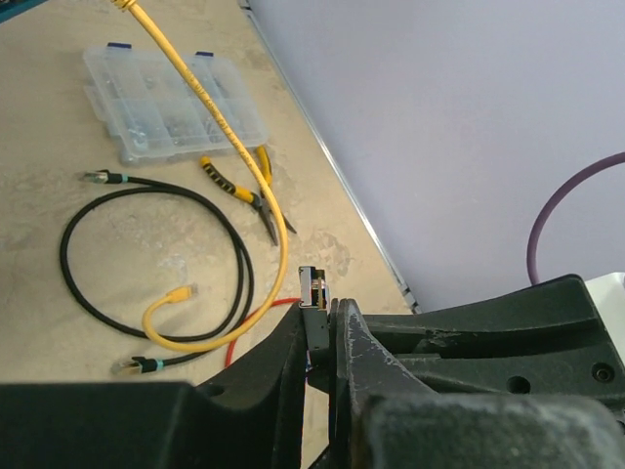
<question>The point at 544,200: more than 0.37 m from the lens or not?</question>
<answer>Yes.</answer>
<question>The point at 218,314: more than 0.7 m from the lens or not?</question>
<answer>No.</answer>
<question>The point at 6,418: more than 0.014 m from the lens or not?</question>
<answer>Yes.</answer>
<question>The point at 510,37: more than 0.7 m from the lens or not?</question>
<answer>No.</answer>
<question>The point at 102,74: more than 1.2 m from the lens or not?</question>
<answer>No.</answer>
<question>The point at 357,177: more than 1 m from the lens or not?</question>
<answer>No.</answer>
